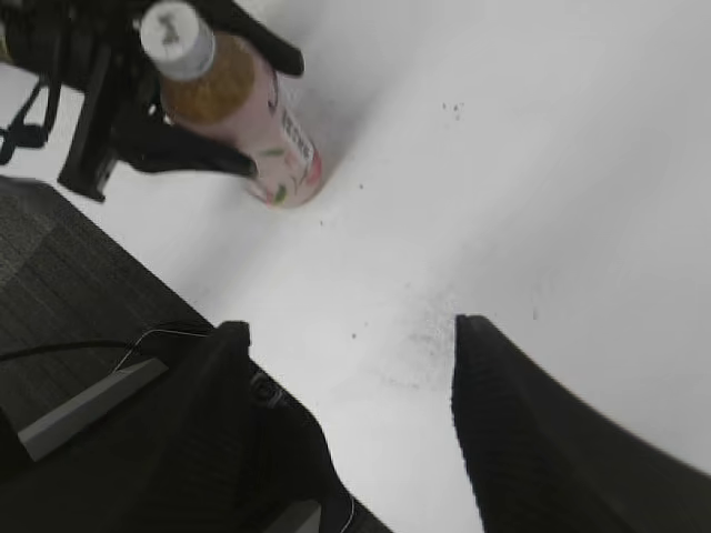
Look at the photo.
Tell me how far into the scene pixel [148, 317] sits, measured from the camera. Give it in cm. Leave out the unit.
119.8
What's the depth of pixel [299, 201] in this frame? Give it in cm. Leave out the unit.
40.3
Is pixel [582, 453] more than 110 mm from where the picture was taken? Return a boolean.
false
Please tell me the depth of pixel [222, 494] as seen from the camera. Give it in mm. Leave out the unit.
101
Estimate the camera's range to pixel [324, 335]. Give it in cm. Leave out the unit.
43.7
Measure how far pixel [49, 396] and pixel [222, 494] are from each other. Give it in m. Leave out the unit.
1.314
